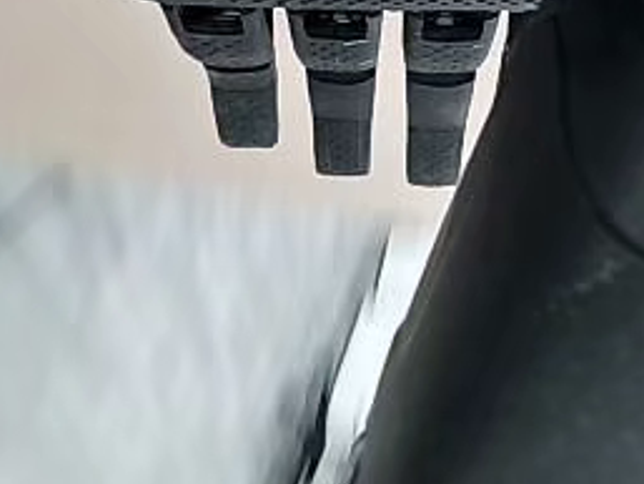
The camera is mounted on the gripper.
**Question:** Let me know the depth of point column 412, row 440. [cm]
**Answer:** That's 8.2 centimetres.

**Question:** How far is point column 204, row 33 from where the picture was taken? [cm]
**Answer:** It's roughly 12.9 centimetres from the lens.

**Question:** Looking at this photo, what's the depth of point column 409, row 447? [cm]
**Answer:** The depth is 8.2 centimetres.

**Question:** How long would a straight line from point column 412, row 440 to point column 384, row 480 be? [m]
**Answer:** I get 0.007 metres.

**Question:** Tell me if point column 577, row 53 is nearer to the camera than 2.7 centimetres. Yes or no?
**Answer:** No

